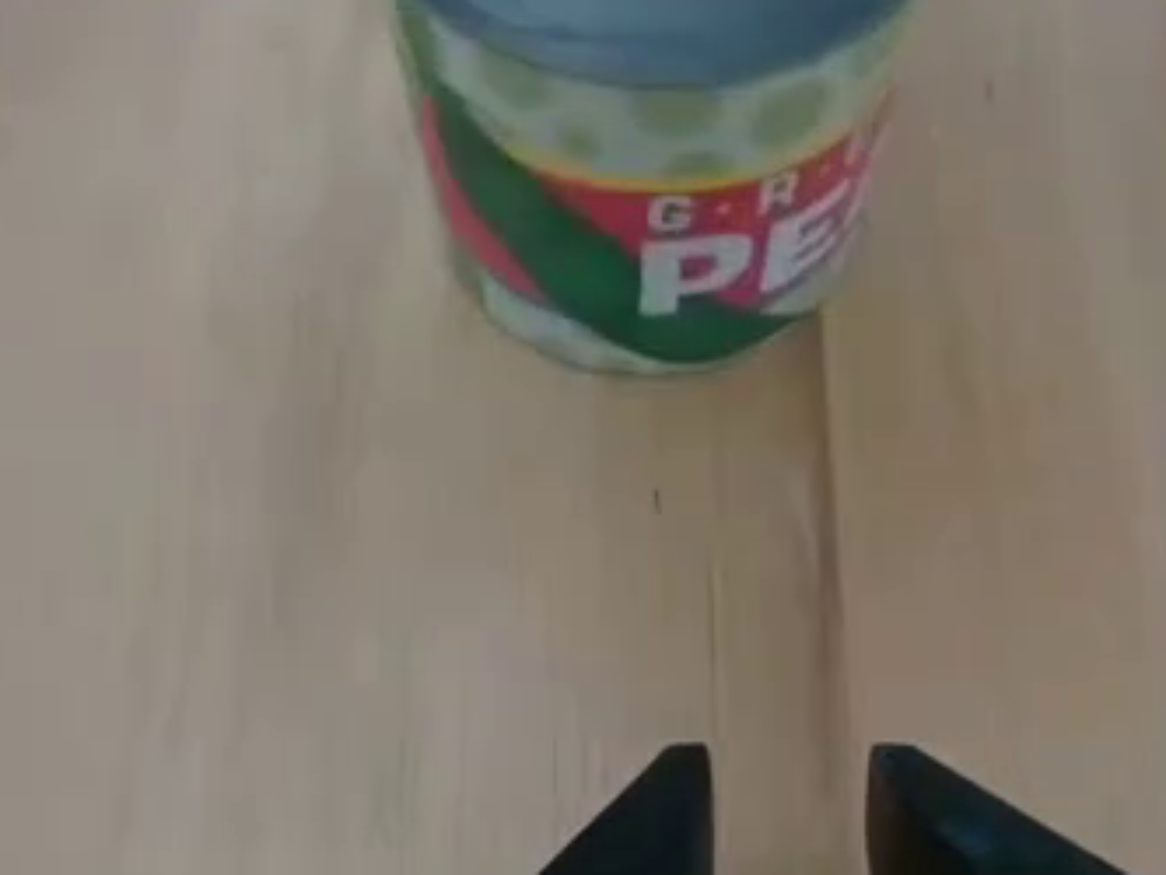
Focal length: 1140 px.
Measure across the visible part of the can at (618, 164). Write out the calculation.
True size ≈ 5.3 cm
Opposite edges: (428, 164), (870, 164)
Apparent size = 870 - 428 = 442 px
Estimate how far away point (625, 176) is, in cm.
12.1
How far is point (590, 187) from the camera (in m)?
0.123
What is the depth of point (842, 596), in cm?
15.2
